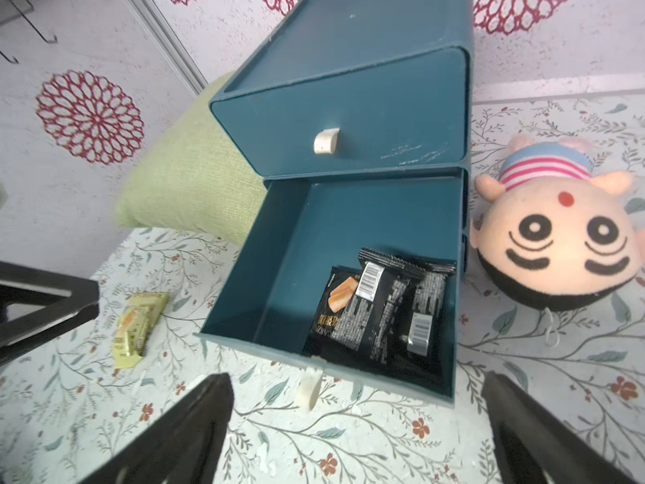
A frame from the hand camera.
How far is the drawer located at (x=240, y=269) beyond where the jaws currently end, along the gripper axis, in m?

0.138 meters

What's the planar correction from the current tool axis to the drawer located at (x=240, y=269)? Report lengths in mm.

Left by 104 millimeters, down by 42 millimeters

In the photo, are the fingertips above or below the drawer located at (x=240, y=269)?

Below

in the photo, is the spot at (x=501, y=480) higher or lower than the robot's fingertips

Lower

